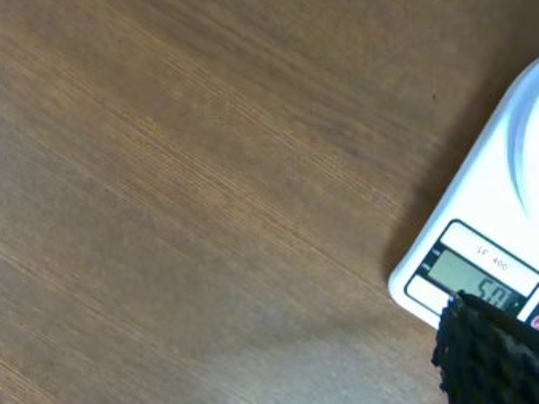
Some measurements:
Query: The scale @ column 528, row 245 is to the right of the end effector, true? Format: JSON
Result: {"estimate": true}
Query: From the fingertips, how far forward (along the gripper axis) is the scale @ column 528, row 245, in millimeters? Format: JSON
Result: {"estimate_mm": 177}
